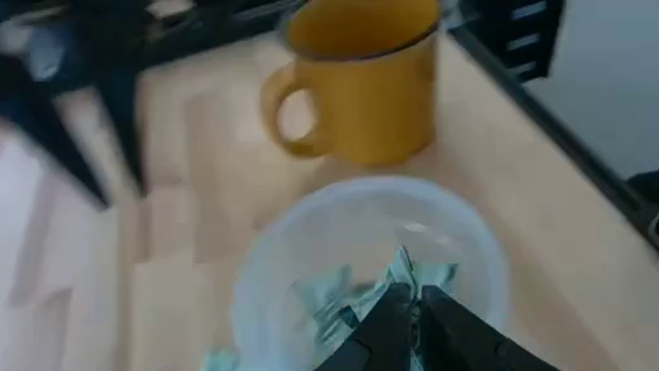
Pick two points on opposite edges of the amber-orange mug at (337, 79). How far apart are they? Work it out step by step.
Physical size ≈ 11.1 cm
Opposite edges: (269, 76), (434, 85)
Apparent size = √((434 - 269)² + (85 - 76)²) = 165 px
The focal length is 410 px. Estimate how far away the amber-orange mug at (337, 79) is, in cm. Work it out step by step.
Depth = focal length × physical size / apparent size = 410 × 11.1 / 165 = 27.6 cm
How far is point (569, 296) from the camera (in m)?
0.232
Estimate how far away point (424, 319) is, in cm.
9.1
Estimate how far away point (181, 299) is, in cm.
26.4
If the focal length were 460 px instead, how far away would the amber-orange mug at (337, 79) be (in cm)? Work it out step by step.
Depth = focal length × physical size / apparent size = 460 × 11.1 / 165 = 30.9 cm
